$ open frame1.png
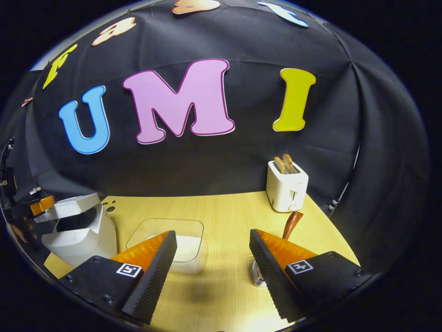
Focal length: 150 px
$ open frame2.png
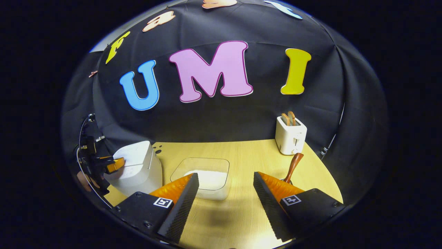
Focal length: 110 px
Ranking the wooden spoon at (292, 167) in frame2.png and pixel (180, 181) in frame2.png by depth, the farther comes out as the wooden spoon at (292, 167) in frame2.png.
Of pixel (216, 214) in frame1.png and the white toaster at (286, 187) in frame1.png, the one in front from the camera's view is the white toaster at (286, 187) in frame1.png.
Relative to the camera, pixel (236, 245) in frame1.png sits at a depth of 39.6 centimeters.
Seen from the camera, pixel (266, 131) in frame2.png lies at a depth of 64.0 centimeters.
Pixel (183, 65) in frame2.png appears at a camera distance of 40.6 centimeters.
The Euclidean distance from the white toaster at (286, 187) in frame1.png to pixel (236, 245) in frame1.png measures 27.9 centimeters.
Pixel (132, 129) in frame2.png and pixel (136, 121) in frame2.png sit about 13.1 centimeters from each other.
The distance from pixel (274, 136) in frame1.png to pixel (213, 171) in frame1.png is 29.7 centimeters.
